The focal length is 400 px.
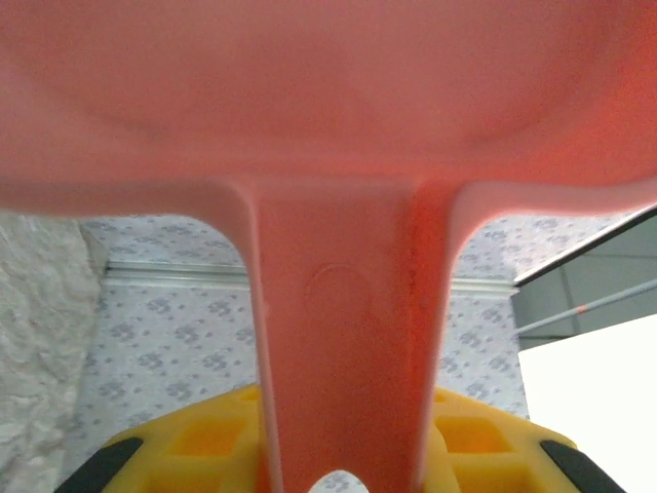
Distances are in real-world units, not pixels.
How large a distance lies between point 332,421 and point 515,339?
3.338 feet

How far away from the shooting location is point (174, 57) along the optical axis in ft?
0.249

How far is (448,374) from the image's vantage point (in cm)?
90.6

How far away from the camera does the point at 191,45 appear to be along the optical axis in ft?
0.249

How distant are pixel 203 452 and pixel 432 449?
0.038 m

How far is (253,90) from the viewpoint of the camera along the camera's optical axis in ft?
0.256

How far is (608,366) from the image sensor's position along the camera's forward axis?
1.711 metres

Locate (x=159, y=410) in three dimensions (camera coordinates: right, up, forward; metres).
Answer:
(-0.344, -0.323, 0.792)

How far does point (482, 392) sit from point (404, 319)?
95.7 centimetres

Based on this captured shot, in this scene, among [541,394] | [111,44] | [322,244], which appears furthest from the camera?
[541,394]

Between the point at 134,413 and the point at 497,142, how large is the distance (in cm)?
89.0

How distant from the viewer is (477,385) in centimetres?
90.4

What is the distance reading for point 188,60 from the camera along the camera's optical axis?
76 mm

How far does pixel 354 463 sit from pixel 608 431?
1.941 m

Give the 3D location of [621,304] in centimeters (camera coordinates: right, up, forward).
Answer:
(168.0, -33.4, 232.3)

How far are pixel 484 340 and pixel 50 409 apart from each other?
0.865 m

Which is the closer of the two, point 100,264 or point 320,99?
point 320,99

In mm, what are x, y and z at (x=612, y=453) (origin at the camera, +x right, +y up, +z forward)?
(1026, -759, 1466)

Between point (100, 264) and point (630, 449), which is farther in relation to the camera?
point (630, 449)

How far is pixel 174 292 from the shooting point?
891 millimetres

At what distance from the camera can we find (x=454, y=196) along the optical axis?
5.0 cm

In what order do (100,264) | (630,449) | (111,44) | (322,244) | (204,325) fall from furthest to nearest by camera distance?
(630,449)
(204,325)
(100,264)
(111,44)
(322,244)
